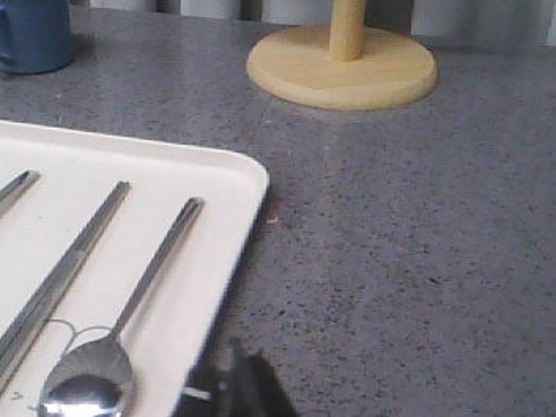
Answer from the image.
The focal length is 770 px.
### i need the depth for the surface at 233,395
Around 101 mm.

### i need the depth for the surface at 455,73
Around 622 mm.

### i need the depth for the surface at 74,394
Around 309 mm.

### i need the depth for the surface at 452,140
Around 527 mm.

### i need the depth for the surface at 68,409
Around 305 mm.

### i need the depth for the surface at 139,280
Around 383 mm.

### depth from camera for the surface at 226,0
Around 724 mm.

